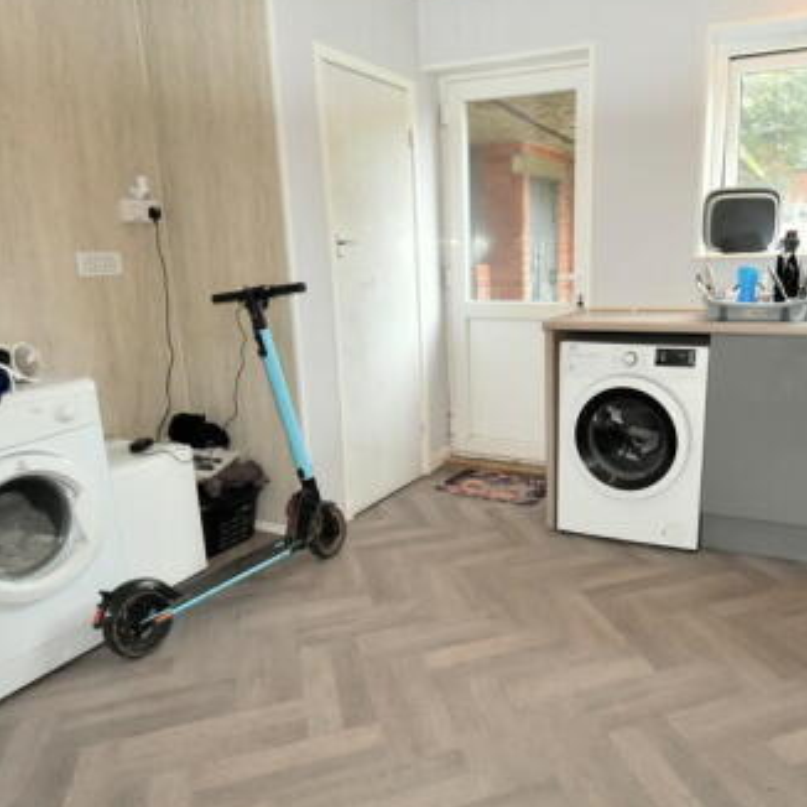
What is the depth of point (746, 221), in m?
3.039
